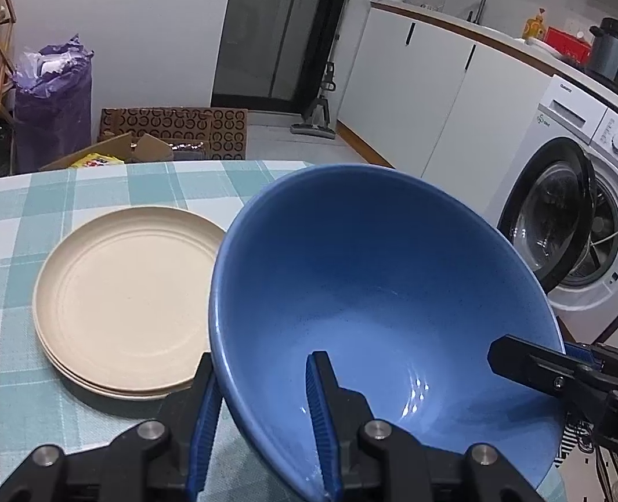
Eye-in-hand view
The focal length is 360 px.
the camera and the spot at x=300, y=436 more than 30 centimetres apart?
no
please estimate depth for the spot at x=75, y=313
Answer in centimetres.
25.5 centimetres
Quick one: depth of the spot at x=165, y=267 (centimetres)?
32.0 centimetres
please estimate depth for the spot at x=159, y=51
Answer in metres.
0.900 metres
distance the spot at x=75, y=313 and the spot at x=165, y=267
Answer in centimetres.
9.8 centimetres
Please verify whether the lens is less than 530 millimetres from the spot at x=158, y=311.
yes
